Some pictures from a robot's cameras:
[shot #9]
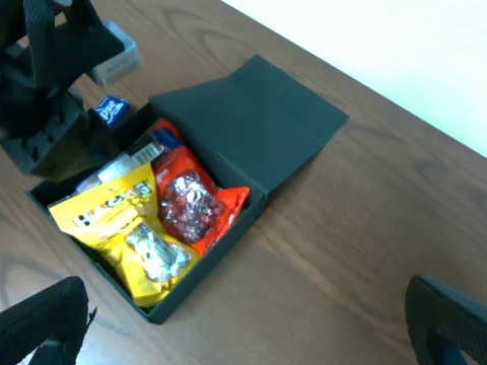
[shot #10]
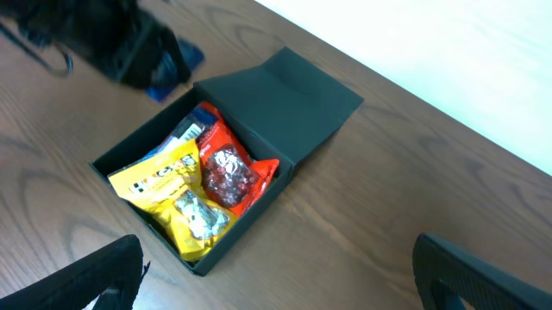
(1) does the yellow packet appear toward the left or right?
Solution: left
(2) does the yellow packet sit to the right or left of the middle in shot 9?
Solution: left
